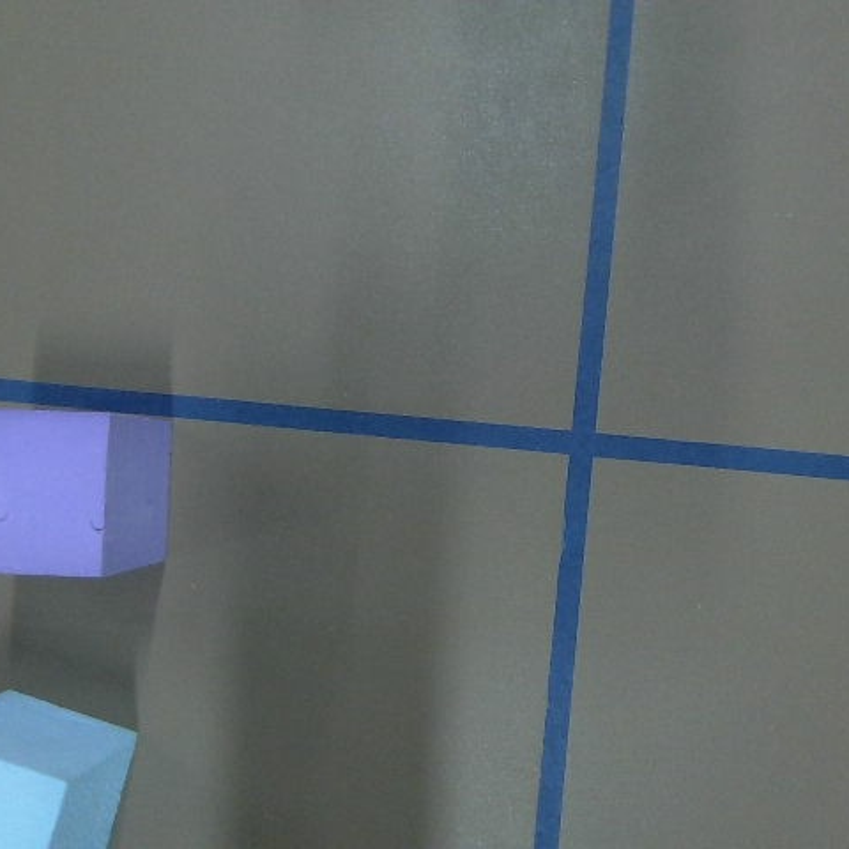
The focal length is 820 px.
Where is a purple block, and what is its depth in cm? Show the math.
Location: (55, 494)
Opposite edges: (54, 573), (60, 413)
Apparent span = √((60 − 54)² + (573 − 413)²) = 160 px
Physical span ≈ 5.9 cm
Depth = focal length × physical span ÷ apparent span = 820 × 5.9 ÷ 160 = 30.2 cm
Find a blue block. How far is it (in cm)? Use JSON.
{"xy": [13, 773], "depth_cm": 29.5}
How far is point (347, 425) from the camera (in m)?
0.355
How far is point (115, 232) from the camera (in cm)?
36.6
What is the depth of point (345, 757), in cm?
34.7
